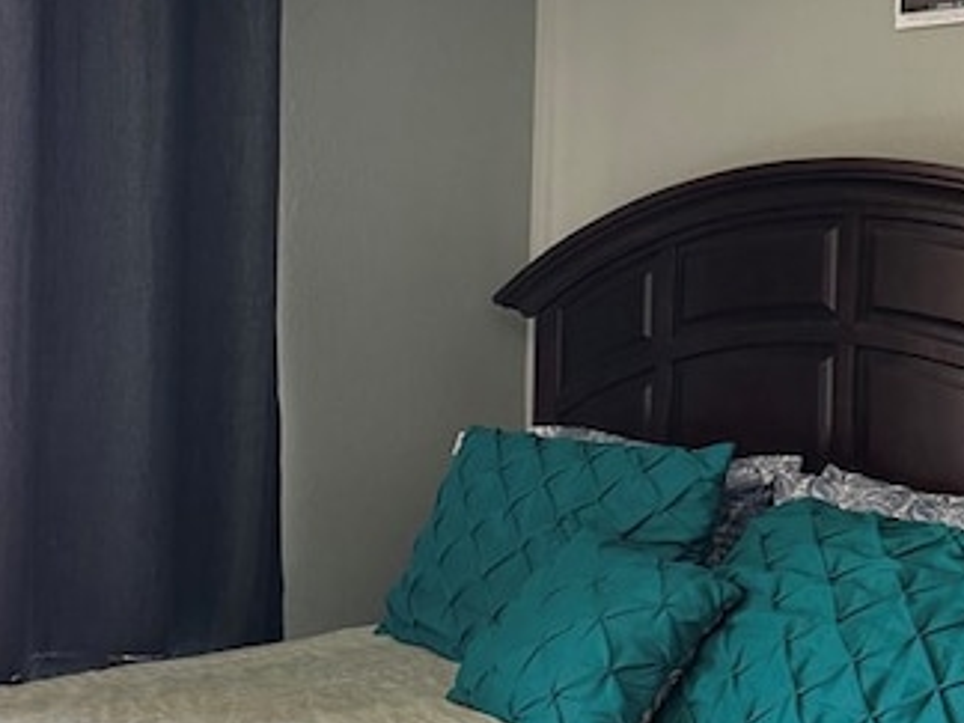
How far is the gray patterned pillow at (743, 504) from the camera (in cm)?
306.6
